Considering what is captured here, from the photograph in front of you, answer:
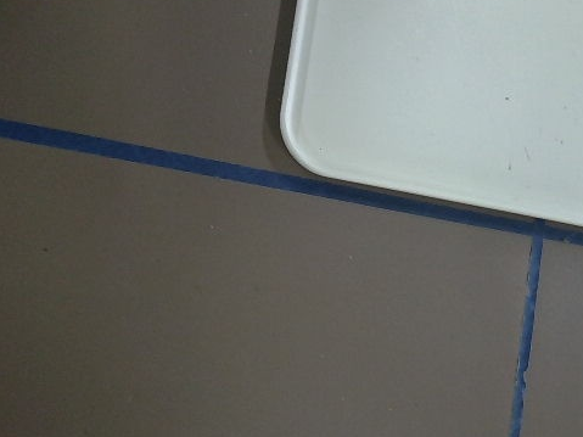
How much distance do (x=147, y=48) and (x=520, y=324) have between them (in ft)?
0.995

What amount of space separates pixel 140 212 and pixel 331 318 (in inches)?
5.15

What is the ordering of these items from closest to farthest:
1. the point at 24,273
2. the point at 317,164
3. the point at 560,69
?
1. the point at 24,273
2. the point at 317,164
3. the point at 560,69

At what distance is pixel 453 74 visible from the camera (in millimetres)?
382

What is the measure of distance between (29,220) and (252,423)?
0.554 feet

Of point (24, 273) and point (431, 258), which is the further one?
point (431, 258)

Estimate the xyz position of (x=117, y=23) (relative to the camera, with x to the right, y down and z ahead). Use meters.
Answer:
(-0.096, -0.108, 0.326)

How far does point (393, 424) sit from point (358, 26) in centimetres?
25.8

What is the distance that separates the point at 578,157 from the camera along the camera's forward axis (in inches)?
16.06

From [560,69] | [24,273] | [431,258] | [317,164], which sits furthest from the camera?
[560,69]

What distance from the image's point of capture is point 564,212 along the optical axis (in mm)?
402

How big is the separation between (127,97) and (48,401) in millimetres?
170

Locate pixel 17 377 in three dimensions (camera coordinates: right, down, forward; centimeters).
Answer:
(-14.4, 8.4, 30.5)

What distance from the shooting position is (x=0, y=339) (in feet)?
0.995

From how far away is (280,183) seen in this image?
0.347m

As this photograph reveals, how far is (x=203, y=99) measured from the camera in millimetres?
337

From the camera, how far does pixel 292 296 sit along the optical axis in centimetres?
34.6

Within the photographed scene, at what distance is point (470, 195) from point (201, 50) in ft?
0.647

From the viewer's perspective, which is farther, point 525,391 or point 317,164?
point 525,391

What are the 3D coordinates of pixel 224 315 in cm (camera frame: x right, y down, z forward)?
(-3.9, 5.7, 33.5)

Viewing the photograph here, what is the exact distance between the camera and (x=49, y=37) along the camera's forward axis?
31.7 centimetres

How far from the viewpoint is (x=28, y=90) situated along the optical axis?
12.31 inches
